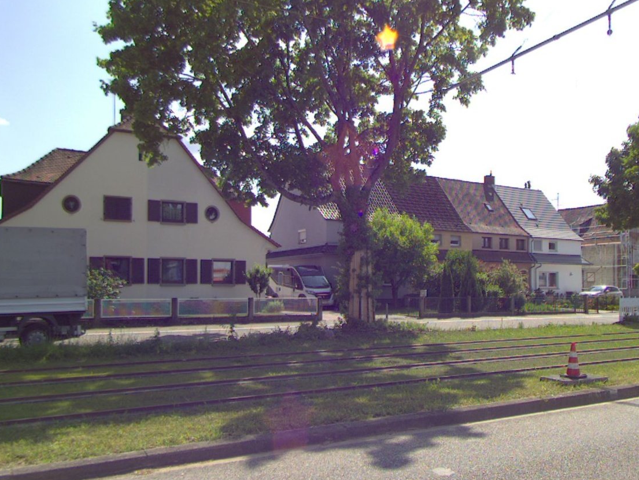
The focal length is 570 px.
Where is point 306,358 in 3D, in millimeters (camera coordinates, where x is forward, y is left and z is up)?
(11356, 257, -2299)

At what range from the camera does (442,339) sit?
15.2 meters

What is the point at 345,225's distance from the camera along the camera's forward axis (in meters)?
18.1

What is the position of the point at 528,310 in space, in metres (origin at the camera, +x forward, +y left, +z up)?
(31.66, -11.87, -3.80)

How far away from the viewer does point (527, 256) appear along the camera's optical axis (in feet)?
150

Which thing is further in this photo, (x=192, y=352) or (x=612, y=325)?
(x=612, y=325)

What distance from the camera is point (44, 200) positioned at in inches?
1031

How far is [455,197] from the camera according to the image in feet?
153

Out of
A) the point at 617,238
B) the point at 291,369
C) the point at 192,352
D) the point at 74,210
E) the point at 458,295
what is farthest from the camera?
the point at 617,238

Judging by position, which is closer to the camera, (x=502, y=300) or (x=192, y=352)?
(x=192, y=352)

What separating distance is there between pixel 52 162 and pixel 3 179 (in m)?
2.83

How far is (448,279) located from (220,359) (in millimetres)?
20549

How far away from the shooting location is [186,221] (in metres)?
29.2

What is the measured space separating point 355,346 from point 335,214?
5.76 metres

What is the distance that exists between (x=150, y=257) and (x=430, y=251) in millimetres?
16456

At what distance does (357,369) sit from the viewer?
10.1m

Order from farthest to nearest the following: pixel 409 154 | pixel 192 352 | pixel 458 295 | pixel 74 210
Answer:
pixel 458 295
pixel 74 210
pixel 409 154
pixel 192 352

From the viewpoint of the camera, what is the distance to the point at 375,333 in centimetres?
1564

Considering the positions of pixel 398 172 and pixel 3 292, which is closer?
pixel 3 292

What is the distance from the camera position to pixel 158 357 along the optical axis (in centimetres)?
1167

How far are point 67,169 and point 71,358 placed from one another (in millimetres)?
17501

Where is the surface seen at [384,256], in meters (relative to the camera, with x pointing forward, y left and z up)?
(34.06, -3.96, -0.97)

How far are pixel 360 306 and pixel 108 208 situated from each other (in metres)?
15.2
